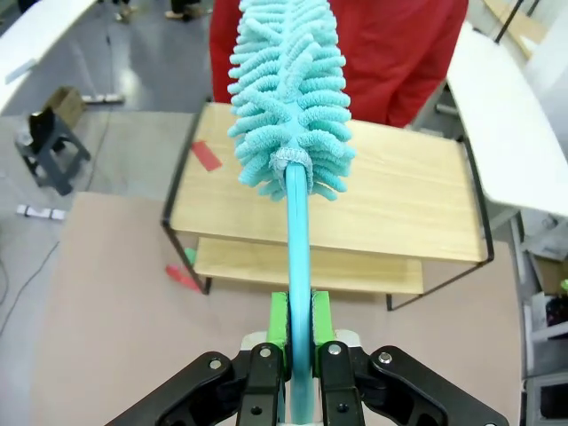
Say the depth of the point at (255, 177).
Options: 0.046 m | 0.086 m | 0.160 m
0.160 m
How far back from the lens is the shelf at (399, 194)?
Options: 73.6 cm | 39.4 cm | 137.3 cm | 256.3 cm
39.4 cm
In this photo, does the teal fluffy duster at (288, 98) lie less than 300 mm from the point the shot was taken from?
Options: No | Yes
Yes
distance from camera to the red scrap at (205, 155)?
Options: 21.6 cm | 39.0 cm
39.0 cm
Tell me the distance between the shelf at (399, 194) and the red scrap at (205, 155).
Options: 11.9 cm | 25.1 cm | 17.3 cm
25.1 cm
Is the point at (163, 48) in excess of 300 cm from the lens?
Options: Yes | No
No
